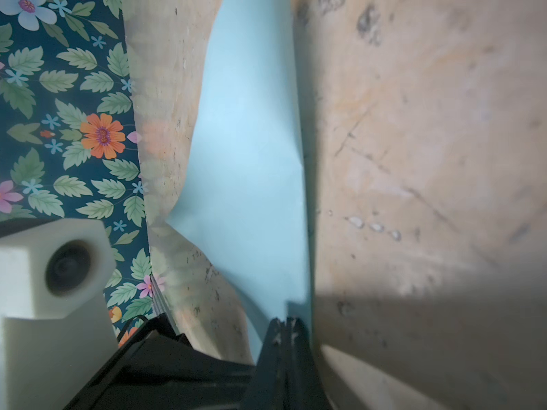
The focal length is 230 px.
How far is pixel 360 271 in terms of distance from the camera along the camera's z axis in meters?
0.067

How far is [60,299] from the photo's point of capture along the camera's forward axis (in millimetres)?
91

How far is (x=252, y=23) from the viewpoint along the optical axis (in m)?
0.085

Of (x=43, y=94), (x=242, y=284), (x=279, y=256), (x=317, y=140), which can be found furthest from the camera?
(x=43, y=94)

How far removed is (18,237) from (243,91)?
0.095m

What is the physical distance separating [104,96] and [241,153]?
68.8 centimetres

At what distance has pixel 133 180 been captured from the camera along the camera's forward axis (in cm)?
63.6

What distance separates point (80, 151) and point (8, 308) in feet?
2.123

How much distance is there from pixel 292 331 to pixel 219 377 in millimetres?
48

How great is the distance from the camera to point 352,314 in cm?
7.2

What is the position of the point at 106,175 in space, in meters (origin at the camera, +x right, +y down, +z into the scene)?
(-0.434, -0.072, 0.605)

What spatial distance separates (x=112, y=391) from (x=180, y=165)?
163 mm

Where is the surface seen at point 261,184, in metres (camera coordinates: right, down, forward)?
(-0.005, -0.008, 0.097)

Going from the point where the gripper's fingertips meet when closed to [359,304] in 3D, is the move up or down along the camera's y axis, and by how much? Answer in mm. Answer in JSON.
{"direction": "up", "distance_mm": 21}

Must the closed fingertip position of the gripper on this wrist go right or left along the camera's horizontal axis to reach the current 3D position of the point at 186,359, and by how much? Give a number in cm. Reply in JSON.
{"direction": "left", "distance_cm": 4.5}

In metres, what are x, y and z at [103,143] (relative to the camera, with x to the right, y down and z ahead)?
(-0.438, -0.148, 0.598)

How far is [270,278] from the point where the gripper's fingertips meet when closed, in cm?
2.0

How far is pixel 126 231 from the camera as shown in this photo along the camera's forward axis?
0.635 meters

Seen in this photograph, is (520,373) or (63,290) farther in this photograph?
(63,290)

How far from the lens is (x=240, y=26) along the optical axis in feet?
0.297

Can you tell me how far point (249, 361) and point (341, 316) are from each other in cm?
9.6

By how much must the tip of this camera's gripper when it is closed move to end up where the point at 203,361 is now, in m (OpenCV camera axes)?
(-0.036, 0.021, 0.016)

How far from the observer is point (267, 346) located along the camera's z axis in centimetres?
7.9

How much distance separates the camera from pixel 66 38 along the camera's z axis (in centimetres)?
54.9

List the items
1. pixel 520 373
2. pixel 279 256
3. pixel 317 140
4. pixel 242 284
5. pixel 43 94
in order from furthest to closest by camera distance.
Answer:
pixel 43 94 → pixel 242 284 → pixel 279 256 → pixel 317 140 → pixel 520 373

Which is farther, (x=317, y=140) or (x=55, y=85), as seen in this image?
(x=55, y=85)

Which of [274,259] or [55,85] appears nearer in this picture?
[274,259]
